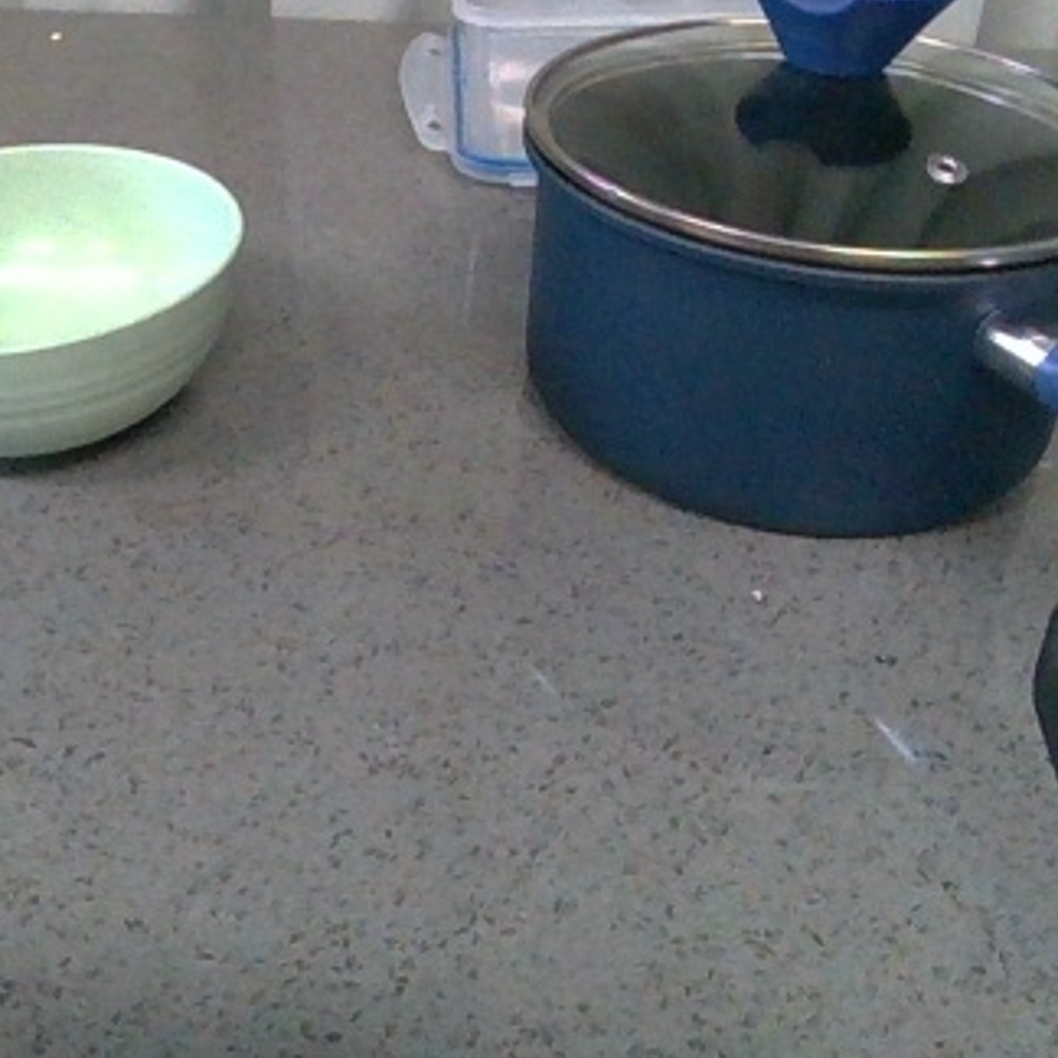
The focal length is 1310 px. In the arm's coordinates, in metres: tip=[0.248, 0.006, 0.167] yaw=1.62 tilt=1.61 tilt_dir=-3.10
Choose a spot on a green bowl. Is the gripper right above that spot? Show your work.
Green bowl: pixel (11, 302)
Where the gripper would land: below the picture
Offset right in the picture ≈ -0.133 m
Offset up in the picture ≈ 0.320 m
Picture right, in the arm's axes = (cos(yaw), sin(yaw)) = (cos(1.62), sin(1.62)) = (-0.049, 0.999)
Picture up, in the arm's axes = (-sin(yaw), cos(yaw)) = (-0.999, -0.049)
Move = offset right * picture right + offset up * picture up = -0.133 * (-0.049, 0.999) + 0.320 * (-0.999, -0.049) = (-0.313, -0.149) m
Goal = tip + move = (0.248, 0.006) + (-0.313, -0.149) = (-0.065, -0.143) m
Distance to move = sqrt((-0.313)^2 + (-0.149)^2) = 0.347 m
Lined up (within 0.02 m)? 0.347 >= 0.02, so no
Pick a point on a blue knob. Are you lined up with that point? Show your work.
Blue knob: pixel (844, 8)
Where the gripper would land: below the picture
Offset right in the picture ≈ 0.114 m
Offset up in the picture ≈ 0.257 m
Picture right, in the arm's axes = (cos(yaw), sin(yaw)) = (cos(1.62), sin(1.62)) = (-0.049, 0.999)
Picture up, in the arm's axes = (-sin(yaw), cos(yaw)) = (-0.999, -0.049)
Move = offset right * picture right + offset up * picture up = 0.114 * (-0.049, 0.999) + 0.257 * (-0.999, -0.049) = (-0.262, 0.101) m
Goal = tip + move = (0.248, 0.006) + (-0.262, 0.101) = (-0.014, 0.107) m
Distance to move = sqrt((-0.262)^2 + 0.101^2) = 0.281 m
Lined up (within 0.02 m)? 0.281 >= 0.02, so no
